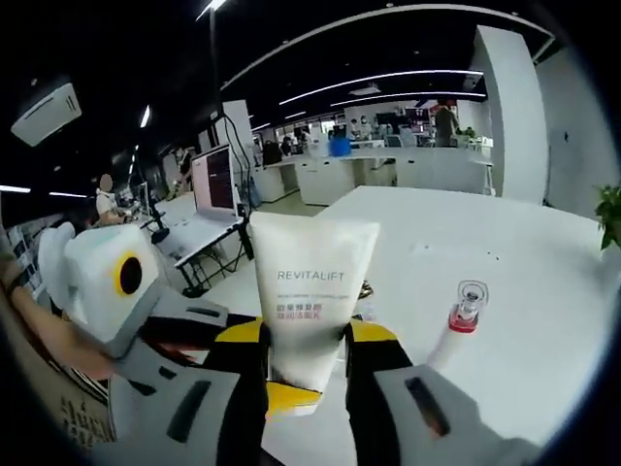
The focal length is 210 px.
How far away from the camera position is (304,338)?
103mm

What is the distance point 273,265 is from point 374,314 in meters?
0.34

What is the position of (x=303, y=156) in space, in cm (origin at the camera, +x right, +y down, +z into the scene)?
(-10.3, -129.5, 334.0)

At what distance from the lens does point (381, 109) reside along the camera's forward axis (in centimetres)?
438.6

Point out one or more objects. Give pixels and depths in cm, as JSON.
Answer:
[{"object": "tube", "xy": [312, 301], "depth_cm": 9.8}, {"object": "slim bottle", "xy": [456, 330], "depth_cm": 16.7}]

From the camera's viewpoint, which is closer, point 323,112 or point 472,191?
point 472,191

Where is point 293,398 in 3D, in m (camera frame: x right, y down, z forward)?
(-0.010, 0.108, 0.100)

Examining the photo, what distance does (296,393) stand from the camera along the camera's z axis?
10.1 cm

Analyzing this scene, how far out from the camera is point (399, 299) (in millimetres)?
379

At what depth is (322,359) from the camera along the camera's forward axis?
108mm

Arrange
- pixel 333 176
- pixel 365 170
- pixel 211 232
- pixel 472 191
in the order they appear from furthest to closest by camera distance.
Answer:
pixel 365 170 > pixel 333 176 > pixel 472 191 > pixel 211 232

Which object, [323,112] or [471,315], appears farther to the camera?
[323,112]

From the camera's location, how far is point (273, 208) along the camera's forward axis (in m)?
3.58

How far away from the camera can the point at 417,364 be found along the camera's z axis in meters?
0.24

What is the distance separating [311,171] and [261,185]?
1.23 meters

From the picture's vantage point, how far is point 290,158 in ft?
11.44

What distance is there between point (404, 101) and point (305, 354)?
5792 millimetres

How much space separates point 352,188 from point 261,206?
1793mm
